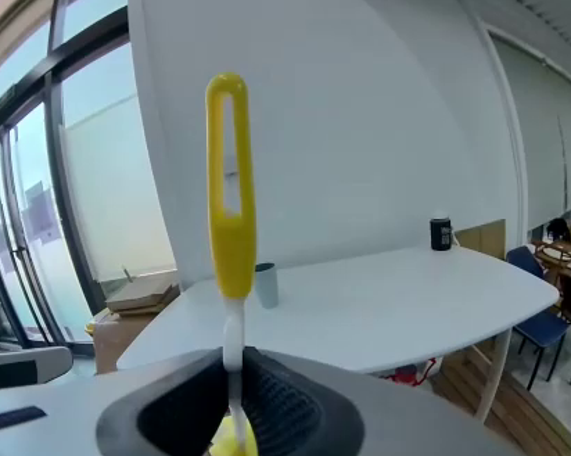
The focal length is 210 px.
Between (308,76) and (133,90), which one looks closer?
(308,76)

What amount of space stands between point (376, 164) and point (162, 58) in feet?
3.606

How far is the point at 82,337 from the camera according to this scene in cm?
116.7

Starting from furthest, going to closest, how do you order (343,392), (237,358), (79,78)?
(79,78) → (237,358) → (343,392)

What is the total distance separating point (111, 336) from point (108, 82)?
5.272 feet

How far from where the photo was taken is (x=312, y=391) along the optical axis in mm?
63

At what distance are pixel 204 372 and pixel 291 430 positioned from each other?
44mm

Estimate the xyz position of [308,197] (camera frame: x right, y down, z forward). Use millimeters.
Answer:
(99, -130, 910)

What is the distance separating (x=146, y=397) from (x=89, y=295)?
5.889 feet

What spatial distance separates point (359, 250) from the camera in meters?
0.959

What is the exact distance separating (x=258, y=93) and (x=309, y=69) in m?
0.255

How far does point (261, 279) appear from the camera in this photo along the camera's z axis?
21.32 inches

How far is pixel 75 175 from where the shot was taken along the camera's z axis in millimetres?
1026

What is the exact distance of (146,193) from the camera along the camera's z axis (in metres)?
1.092

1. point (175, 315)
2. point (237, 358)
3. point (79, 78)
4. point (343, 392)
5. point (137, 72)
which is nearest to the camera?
point (343, 392)

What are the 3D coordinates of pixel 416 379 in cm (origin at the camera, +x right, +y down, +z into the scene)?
(39.6, 41.3, 48.7)

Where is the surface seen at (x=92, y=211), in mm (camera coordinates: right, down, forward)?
(-1323, -146, 1078)

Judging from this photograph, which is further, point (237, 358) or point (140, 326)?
point (140, 326)

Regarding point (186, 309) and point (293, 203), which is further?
point (293, 203)

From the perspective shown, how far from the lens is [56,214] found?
3.240 feet

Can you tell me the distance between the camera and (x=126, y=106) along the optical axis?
3.318 feet

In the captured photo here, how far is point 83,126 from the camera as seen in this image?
99.0 cm

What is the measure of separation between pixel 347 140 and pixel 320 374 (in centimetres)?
96.0
